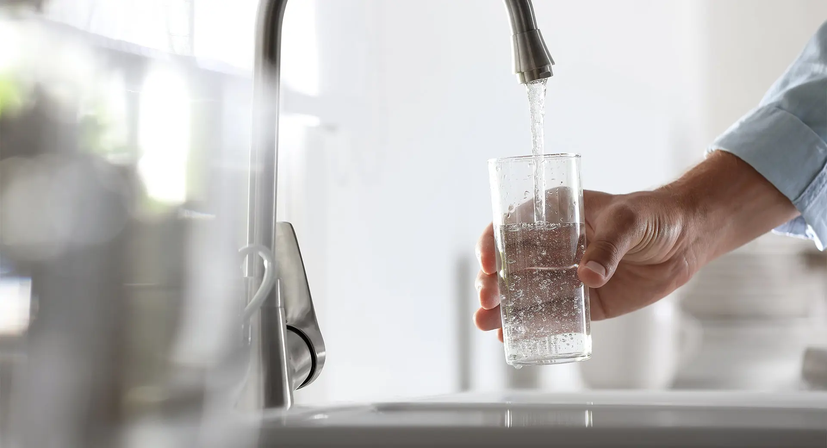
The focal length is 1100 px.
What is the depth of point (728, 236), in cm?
108.0
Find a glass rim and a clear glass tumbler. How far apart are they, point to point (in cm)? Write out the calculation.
Glass rim: pixel (534, 156), depth ≈ 78.5 cm
Clear glass tumbler: pixel (541, 258), depth ≈ 78.4 cm
Gap in the image plane ≈ 7.3 cm
Depth gap = 78.5 - 78.4 = 0.1 cm
Total distance = √(gap in the image plane² + depth gap²) = √(7.3² + 0.1²) = 7.3 cm
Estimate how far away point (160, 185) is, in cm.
64.3
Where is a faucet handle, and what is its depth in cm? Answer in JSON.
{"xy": [297, 307], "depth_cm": 75.9}
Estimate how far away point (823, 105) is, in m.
1.016
